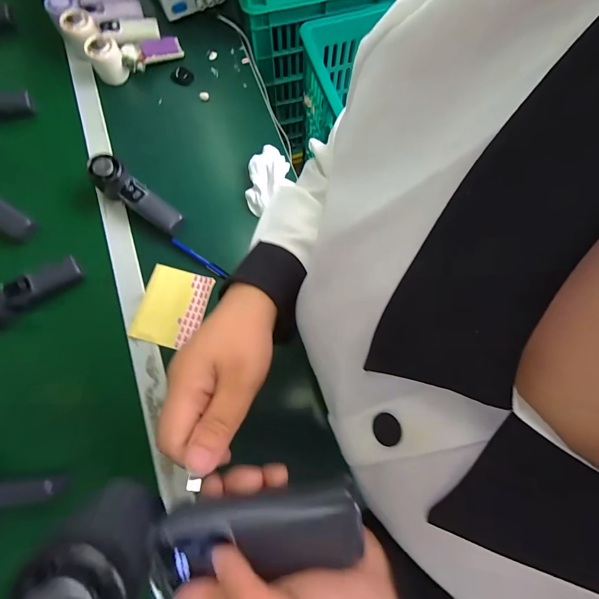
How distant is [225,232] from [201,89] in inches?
11.23

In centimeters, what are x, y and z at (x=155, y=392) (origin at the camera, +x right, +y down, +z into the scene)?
(-21.3, 13.6, 45.4)

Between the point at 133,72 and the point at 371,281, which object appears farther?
the point at 133,72

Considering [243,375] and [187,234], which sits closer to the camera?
[243,375]

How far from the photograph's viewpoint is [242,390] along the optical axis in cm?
18.0

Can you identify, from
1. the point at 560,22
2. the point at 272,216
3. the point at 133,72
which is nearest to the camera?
the point at 560,22

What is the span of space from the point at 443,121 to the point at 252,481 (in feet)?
0.688

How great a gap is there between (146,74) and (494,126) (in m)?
0.699

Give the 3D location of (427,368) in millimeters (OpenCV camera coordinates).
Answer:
(67, 36, 160)

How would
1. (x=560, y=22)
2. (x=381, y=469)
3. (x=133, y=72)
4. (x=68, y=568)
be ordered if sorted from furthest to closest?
1. (x=133, y=72)
2. (x=381, y=469)
3. (x=68, y=568)
4. (x=560, y=22)

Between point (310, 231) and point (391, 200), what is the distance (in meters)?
0.103

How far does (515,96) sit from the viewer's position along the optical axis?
0.128m

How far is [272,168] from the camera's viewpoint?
530 millimetres

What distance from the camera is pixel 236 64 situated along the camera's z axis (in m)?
0.601

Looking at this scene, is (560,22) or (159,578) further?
(159,578)

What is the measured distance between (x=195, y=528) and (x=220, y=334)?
98 millimetres

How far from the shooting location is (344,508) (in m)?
0.162

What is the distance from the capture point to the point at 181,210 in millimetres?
701

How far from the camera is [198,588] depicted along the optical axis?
146mm

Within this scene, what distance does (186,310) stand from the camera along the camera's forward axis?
0.485m

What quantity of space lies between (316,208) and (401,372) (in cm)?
16.0

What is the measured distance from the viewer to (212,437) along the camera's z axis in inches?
6.65

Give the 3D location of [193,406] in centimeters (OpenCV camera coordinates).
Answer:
(-6.1, 6.1, 17.6)
